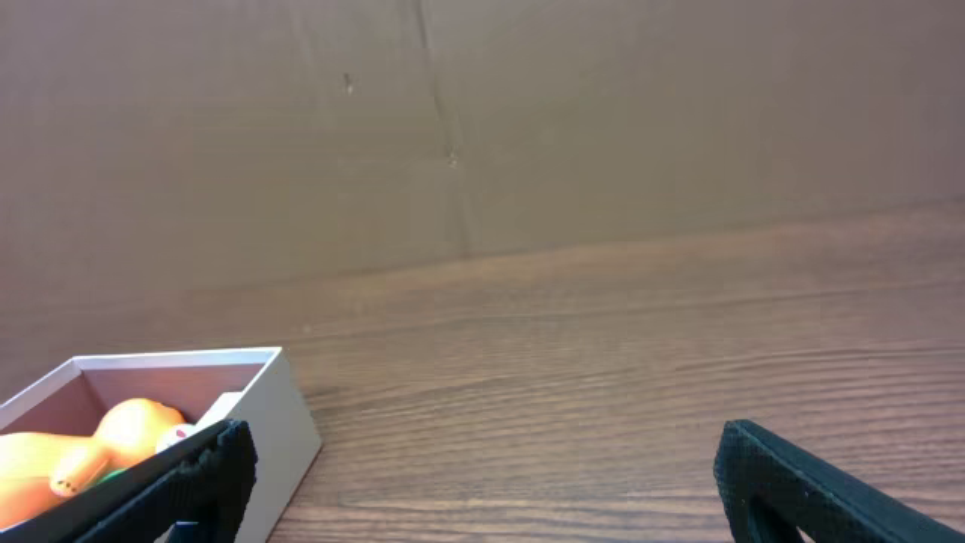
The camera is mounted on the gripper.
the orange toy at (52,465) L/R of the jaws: left
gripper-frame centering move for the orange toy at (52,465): left by 27.8 centimetres / down by 17.5 centimetres
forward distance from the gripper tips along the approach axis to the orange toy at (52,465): 16.0 centimetres
